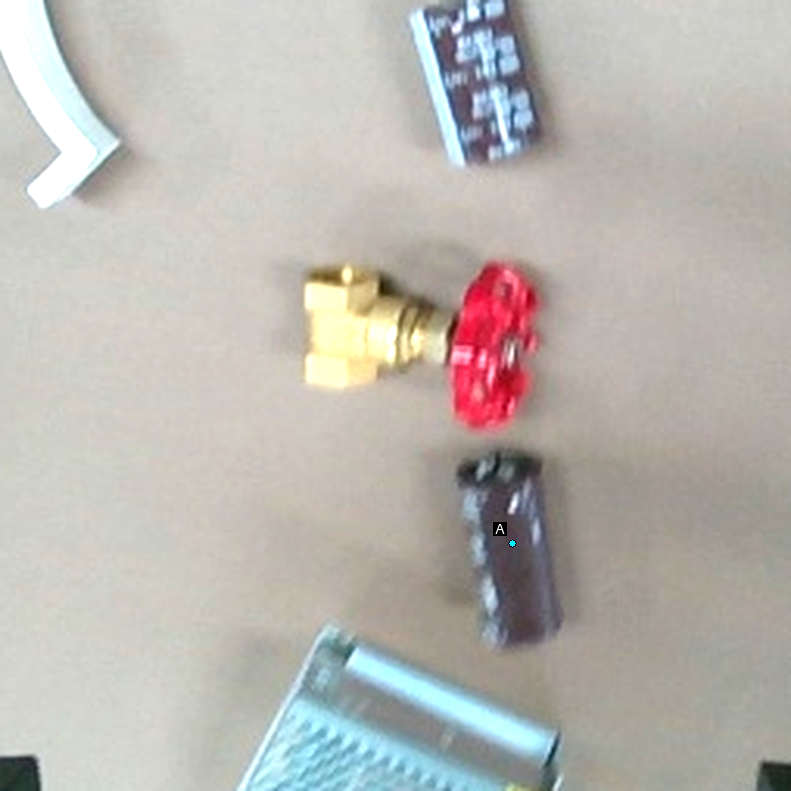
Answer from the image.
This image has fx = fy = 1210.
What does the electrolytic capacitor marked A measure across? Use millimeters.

Approx. 26mm

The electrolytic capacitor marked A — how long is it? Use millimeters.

Approx. 68mm

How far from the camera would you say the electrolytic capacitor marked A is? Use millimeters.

Approx. 400mm

